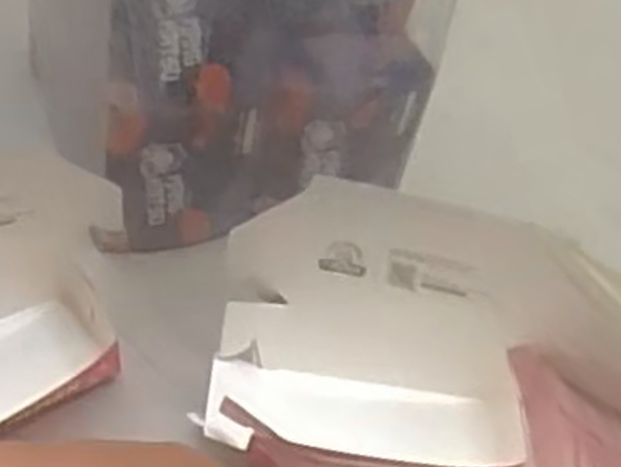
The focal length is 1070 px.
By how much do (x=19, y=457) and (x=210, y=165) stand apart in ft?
1.96

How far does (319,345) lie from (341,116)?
238mm

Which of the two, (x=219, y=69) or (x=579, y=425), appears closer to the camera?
(x=579, y=425)

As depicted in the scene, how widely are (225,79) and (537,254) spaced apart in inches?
12.02

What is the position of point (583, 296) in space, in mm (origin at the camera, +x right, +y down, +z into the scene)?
(207, 47, 856)

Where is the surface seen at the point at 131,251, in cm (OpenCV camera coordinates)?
(-17.7, 1.7, 104.4)

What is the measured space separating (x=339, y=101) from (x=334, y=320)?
232mm

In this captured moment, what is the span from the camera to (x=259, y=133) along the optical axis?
1.03 metres

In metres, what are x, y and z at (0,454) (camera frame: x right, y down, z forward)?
(-0.126, 0.090, 0.428)

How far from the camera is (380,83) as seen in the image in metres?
1.02

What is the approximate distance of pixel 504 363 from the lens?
902mm

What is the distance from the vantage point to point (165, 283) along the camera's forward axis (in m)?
0.93

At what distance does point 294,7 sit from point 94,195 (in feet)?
0.81

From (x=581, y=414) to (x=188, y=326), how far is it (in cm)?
31.9

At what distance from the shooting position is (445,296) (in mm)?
887

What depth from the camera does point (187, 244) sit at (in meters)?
1.05

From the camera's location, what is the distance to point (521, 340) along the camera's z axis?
0.89m

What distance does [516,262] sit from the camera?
85.3 centimetres

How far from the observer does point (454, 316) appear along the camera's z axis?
89.3 centimetres
